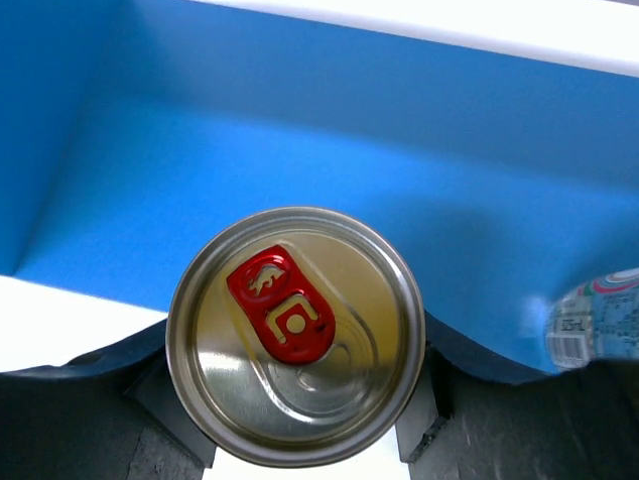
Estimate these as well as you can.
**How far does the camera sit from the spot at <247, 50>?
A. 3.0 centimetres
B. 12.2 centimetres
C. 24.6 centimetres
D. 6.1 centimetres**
C.

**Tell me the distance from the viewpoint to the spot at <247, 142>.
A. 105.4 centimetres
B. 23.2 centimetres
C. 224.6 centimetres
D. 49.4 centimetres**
B.

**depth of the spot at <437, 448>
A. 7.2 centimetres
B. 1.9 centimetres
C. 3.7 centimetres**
A.

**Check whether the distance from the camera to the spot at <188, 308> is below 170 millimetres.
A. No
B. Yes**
B.

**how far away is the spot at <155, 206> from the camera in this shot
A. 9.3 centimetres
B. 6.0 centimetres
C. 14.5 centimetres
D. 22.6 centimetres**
D.

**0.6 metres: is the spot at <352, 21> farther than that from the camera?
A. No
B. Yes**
A.

